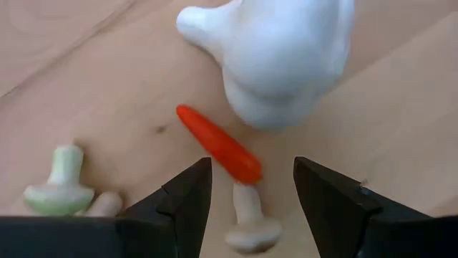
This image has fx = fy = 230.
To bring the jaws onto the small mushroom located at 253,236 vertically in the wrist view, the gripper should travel 3 centimeters down.
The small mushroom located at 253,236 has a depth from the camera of 11 centimeters.
